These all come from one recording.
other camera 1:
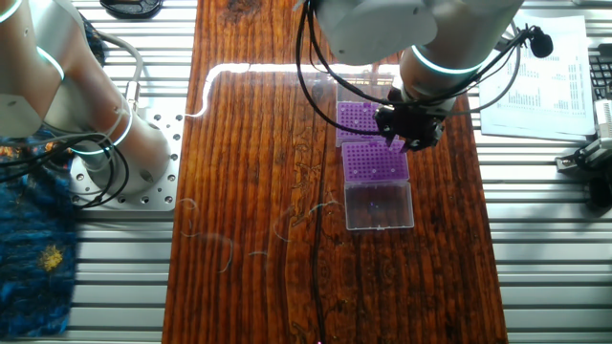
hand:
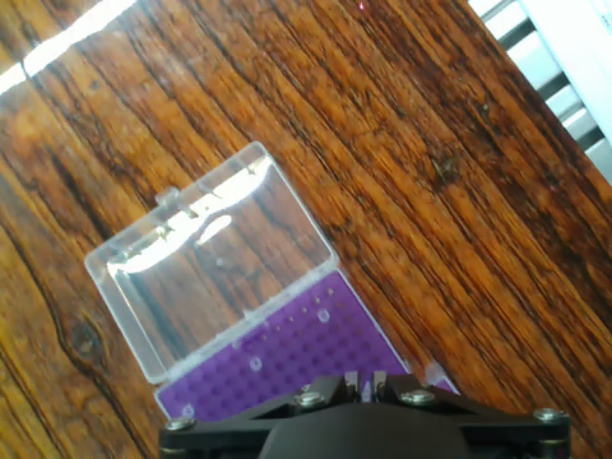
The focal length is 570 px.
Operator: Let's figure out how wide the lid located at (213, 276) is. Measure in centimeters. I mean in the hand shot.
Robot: Something like 12.7 centimetres.
